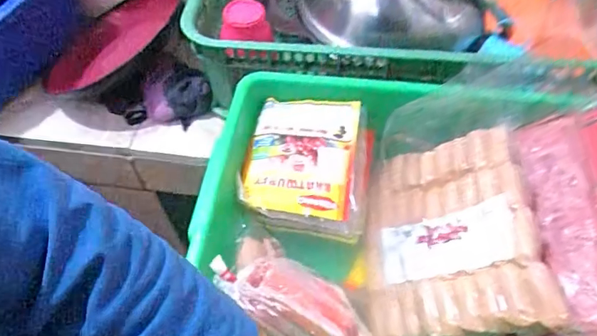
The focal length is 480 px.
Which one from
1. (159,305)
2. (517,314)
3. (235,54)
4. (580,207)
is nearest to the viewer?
(159,305)

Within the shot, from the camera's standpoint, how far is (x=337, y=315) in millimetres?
404

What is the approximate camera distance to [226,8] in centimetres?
59.3

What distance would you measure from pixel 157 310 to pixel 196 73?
419mm

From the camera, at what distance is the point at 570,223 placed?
1.350 ft

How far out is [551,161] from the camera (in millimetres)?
448

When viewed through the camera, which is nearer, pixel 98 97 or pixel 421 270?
pixel 421 270

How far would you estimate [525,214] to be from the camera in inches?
15.55

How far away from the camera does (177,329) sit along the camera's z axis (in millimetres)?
266

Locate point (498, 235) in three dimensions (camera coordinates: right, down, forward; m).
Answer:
(0.167, 0.057, 0.401)

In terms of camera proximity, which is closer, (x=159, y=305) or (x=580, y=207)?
(x=159, y=305)

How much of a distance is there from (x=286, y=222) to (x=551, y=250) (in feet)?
0.770

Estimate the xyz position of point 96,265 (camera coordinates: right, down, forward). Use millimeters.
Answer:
(-104, 51, 248)

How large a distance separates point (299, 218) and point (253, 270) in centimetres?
7.9

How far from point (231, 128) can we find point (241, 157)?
0.106ft

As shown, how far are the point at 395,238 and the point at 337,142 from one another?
0.381ft

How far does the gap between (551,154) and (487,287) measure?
151 millimetres

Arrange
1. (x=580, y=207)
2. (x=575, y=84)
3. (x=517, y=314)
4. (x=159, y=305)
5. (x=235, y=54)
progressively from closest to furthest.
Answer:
(x=159, y=305) < (x=517, y=314) < (x=580, y=207) < (x=575, y=84) < (x=235, y=54)

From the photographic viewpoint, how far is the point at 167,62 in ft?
2.037

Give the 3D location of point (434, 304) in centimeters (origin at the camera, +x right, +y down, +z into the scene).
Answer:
(11.8, 11.9, 41.8)

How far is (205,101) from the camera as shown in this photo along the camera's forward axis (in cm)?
64.5

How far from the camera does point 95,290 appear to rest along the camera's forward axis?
248 mm

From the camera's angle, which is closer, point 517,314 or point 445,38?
point 517,314
